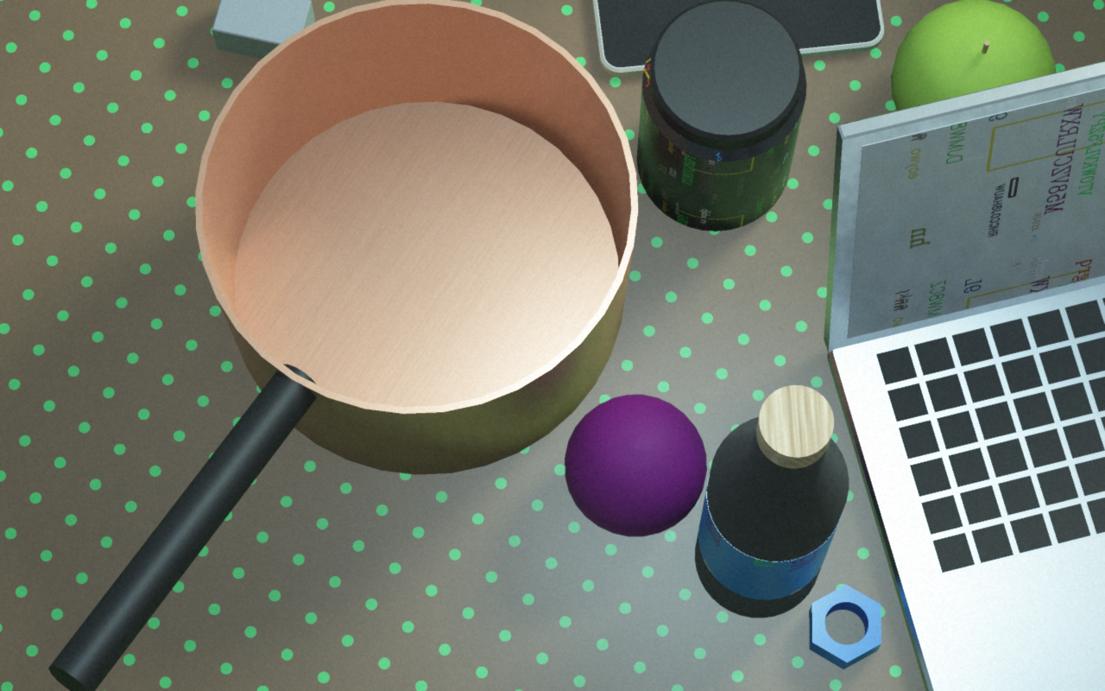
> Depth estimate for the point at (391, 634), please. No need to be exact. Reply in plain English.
1.4m from the camera.
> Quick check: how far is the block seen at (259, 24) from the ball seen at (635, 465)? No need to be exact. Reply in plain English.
roughly 0.3m
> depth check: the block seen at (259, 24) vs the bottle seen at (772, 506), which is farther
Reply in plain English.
The block lies farther out.
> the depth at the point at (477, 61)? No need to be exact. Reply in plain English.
It's roughly 1.4m from the lens.
